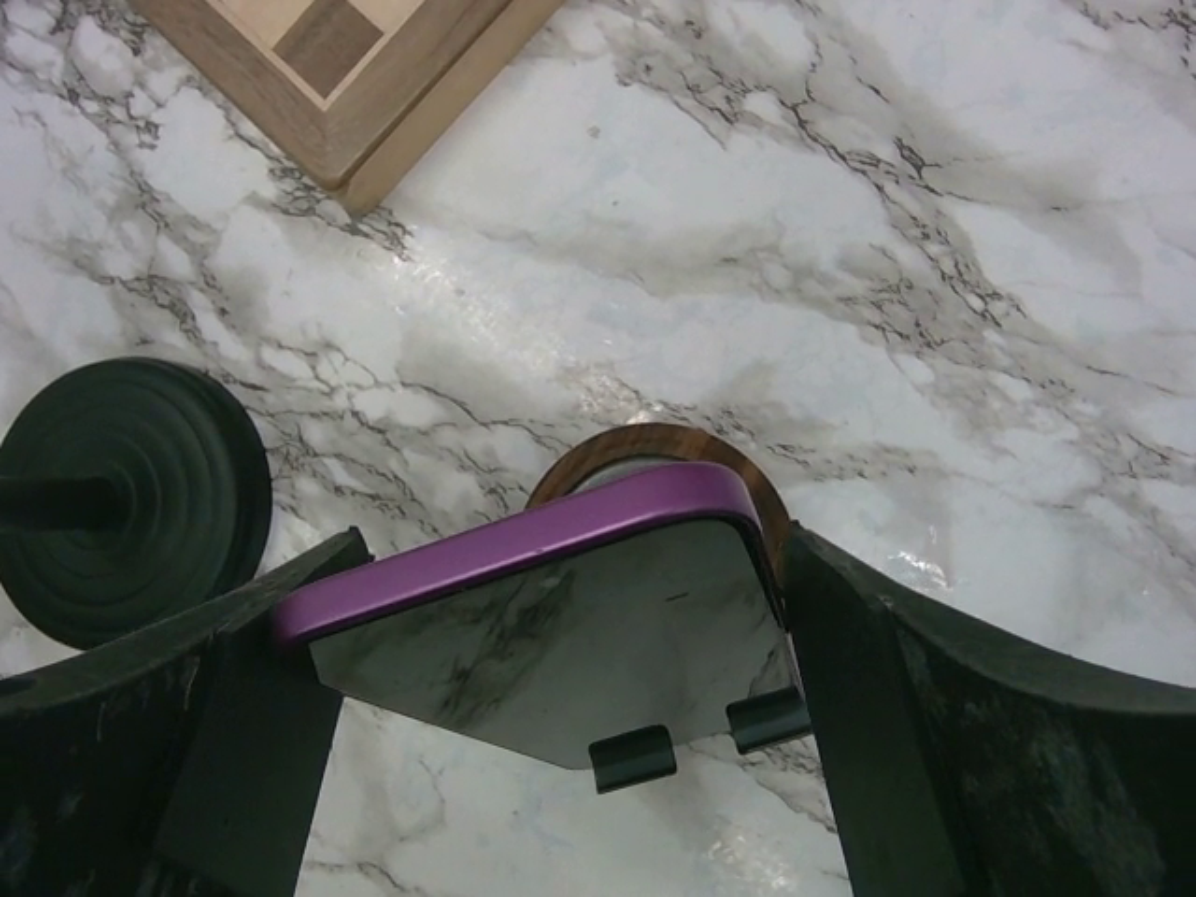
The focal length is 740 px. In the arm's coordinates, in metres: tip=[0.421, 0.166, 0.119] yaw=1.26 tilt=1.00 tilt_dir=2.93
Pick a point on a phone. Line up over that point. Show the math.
Phone: at (591, 617)
Going straight down, the gripper lands at: (572, 549)
Gap right in the picture ≈ 0.010 m
Gap up in the picture ≈ -0.011 m
Picture right, in the arm's axes = (cos(yaw), sin(yaw)) = (cos(1.26), sin(1.26)) = (0.306, 0.952)
Picture up, in the arm's axes = (-sin(yaw), cos(yaw)) = (-0.952, 0.306)
Move = gap right · picture right + gap up · picture up = 0.010 · (0.306, 0.952) + (-0.011) · (-0.952, 0.306) = (0.014, 0.006) m
Goal = tip + move = (0.421, 0.166) + (0.014, 0.006) = (0.435, 0.172) m
Distance to move = √(0.014² + 0.006²) = 0.015 m
Lined up to begin with (within 0.02 m)? 0.015 < 0.02, so yes
